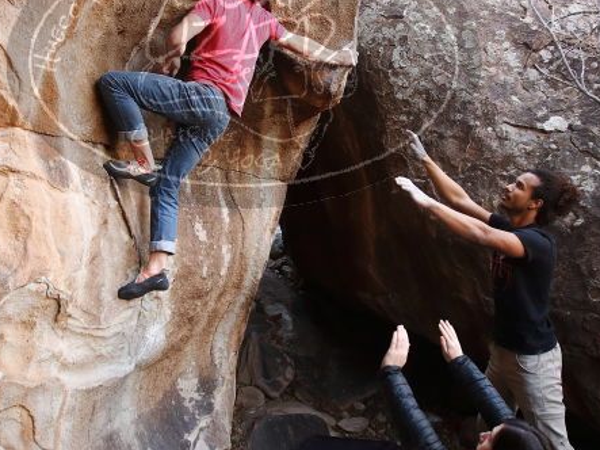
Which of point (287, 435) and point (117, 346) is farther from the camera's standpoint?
point (287, 435)

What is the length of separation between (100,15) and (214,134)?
0.63 metres

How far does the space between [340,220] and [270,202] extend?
0.95 meters

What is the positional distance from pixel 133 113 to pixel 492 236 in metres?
1.36

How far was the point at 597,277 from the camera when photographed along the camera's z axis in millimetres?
3949

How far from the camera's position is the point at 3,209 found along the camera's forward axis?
2.61m

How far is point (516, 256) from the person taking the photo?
288cm

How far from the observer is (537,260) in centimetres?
290

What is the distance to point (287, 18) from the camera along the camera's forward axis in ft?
11.4

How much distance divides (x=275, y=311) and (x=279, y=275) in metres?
0.54

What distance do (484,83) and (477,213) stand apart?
995 mm

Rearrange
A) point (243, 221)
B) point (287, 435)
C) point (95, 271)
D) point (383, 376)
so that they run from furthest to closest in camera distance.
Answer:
point (287, 435) > point (243, 221) > point (95, 271) > point (383, 376)

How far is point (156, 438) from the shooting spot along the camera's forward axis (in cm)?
356

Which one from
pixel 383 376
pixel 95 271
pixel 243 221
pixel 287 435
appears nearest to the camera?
pixel 383 376

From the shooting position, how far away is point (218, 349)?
4021 millimetres

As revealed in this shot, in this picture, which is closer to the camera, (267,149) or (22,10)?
(22,10)

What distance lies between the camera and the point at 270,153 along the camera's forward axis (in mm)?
4000

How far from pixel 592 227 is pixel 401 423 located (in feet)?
6.51

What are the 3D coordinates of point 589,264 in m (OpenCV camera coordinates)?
(1.37, 0.19, 3.95)

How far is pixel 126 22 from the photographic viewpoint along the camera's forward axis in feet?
10.1

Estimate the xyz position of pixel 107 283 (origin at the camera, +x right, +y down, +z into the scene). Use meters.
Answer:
(-0.74, 0.23, 3.10)

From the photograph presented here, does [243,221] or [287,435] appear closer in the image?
[243,221]

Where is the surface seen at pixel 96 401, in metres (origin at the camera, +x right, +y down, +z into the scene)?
(-0.81, 0.70, 3.21)
